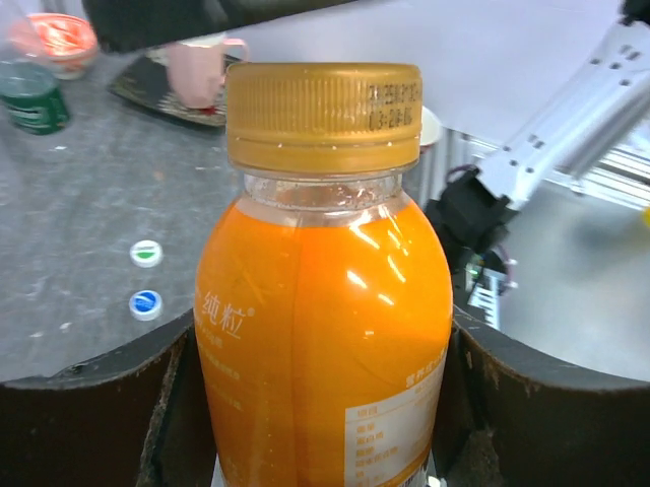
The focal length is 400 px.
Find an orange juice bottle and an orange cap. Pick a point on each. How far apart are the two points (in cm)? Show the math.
Orange juice bottle: pixel (323, 335), depth ≈ 7.1 cm
Orange cap: pixel (323, 113), depth ≈ 6.5 cm
Difference across the image ≈ 3.8 cm
Depth difference = 7.1 - 6.5 = 0.6 cm
Straight-line distance = sqrt(difference across the image^2 + depth difference^2) = sqrt(3.8^2 + 0.6^2) = 3.8 cm
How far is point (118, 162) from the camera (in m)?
0.544
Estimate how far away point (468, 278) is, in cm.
55.1
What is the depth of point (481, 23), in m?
0.607
